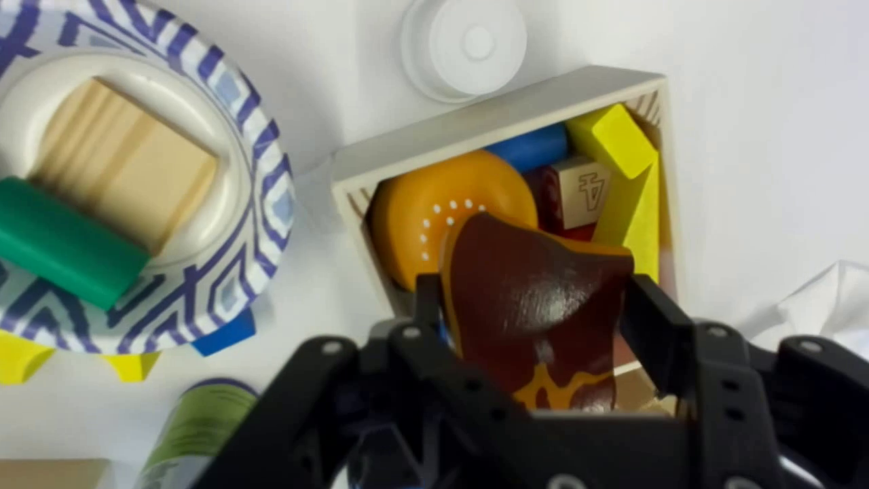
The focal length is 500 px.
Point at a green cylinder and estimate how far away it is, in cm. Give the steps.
Position in the image: (68, 241)
Edges: (44, 278), (79, 210)
Size in the image = √((79 - 44)² + (278 - 210)²) = 76 px
Real size ≈ 3.1 cm
Distance = focal length × real size / size in the image = 500 × 3.1 / 76 = 20.4 cm
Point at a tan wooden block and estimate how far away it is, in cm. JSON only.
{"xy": [132, 163], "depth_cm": 21.8}
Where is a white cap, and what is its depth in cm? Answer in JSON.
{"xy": [478, 42], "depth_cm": 18.4}
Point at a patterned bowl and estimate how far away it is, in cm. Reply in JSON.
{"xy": [266, 204], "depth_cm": 20.9}
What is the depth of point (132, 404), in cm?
26.9
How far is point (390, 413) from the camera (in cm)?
11.9
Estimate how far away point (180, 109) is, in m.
0.219
